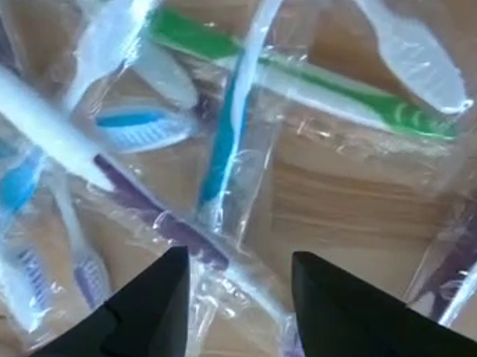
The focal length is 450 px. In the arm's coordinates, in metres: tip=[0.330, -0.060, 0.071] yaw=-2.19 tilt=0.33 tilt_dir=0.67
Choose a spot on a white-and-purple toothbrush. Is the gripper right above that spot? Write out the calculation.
White-and-purple toothbrush: at (64, 143)
Going straight down, the gripper lands at: (279, 201)
Offset right in the picture: about -0.063 m
Offset up in the picture: about 0.024 m
Picture right, in the arm's axes = (cos(yaw), sin(yaw)) = (cos(-2.19), sin(-2.19)) = (-0.580, -0.814)
Picture up, in the arm's axes = (-sin(yaw), cos(yaw)) = (0.814, -0.580)
Move = offset right * picture right + offset up * picture up = -0.063 * (-0.580, -0.814) + 0.024 * (0.814, -0.580) = (0.056, 0.037) m
Target = tip + move = (0.330, -0.060) + (0.056, 0.037) = (0.386, -0.023) m
Length of the move = sqrt(0.056^2 + 0.037^2) = 0.067 m
Lined up (within 0.02 m)? 0.067 >= 0.02, so no
